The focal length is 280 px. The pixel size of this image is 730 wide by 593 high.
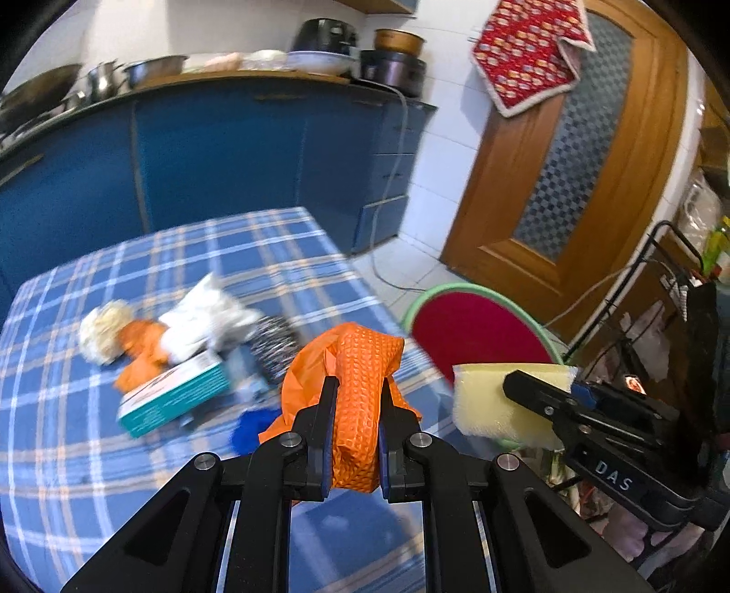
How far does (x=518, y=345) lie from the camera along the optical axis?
39.7 cm

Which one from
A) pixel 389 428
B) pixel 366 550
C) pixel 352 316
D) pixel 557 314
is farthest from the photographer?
pixel 557 314

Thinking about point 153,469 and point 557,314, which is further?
point 557,314

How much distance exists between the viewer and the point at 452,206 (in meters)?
1.293

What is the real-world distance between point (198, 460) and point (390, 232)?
1503mm

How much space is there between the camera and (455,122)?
1.037 m

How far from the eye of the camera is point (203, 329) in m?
0.195

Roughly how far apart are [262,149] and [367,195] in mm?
592

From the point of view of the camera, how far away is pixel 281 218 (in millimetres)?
412

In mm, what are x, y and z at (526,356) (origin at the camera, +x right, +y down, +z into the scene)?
(265, 69, 384)

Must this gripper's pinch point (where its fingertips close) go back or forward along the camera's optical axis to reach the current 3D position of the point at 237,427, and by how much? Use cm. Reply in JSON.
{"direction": "forward", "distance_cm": 5.1}

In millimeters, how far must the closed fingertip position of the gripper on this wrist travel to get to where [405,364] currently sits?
127

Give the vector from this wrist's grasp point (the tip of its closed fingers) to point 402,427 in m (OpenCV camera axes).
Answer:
(0.015, 0.002, -0.045)

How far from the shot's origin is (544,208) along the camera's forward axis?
968 millimetres

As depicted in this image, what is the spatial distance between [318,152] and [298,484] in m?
0.891

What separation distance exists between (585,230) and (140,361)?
56.01 inches

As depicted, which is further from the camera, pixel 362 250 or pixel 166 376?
pixel 362 250

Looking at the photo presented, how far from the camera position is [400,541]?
14.1 centimetres

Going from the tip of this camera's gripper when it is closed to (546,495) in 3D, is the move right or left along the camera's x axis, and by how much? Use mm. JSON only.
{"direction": "right", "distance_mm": 47}

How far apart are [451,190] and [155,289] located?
1.338 meters

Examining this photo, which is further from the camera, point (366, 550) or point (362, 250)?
point (362, 250)

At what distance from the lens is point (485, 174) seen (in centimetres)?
103.7

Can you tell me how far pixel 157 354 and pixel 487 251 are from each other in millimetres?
1349

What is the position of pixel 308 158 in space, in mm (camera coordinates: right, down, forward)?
(-151, -466, 748)

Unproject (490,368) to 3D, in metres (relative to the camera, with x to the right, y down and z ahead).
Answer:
(0.091, 0.038, 0.175)

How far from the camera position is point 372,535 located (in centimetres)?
14.3

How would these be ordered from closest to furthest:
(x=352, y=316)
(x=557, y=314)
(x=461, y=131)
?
(x=352, y=316) → (x=461, y=131) → (x=557, y=314)
